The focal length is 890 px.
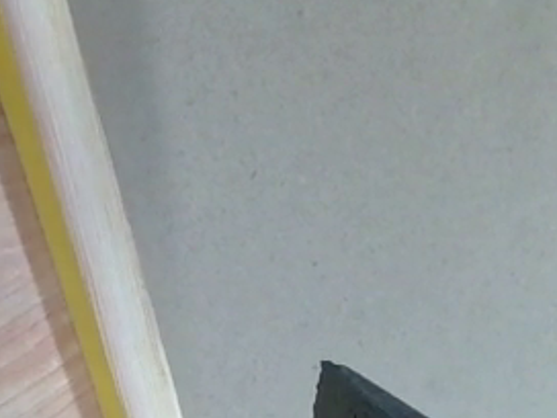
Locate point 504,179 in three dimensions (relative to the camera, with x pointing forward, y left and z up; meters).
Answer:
(0.290, -0.067, 0.008)

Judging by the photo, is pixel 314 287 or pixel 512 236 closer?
pixel 314 287

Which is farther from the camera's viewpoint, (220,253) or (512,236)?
(512,236)

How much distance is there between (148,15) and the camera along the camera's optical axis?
21.1 centimetres

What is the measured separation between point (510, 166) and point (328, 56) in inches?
3.05

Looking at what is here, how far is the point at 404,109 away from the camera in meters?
0.26

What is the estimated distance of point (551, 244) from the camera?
1.013 feet

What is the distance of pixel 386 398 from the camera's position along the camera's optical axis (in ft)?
0.41

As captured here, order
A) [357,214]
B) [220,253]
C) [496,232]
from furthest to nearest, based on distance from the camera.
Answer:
[496,232], [357,214], [220,253]

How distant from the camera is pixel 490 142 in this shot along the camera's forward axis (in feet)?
0.93

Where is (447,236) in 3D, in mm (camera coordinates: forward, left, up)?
(283, -49, -9)

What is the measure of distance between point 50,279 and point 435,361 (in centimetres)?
13.3

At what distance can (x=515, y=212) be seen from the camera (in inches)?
11.65

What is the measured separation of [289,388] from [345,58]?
96 mm

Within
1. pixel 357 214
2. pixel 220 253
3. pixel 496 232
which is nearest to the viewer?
pixel 220 253

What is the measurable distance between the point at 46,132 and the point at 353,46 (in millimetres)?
92

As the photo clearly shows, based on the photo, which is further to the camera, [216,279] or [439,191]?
[439,191]

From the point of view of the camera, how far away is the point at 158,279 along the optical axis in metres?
0.23

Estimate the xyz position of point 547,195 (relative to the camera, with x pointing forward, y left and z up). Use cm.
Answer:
(30.2, -8.2, 0.3)

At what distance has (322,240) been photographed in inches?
10.18

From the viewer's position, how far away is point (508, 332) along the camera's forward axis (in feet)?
1.01

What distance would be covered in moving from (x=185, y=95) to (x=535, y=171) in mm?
126

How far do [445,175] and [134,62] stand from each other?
107 millimetres
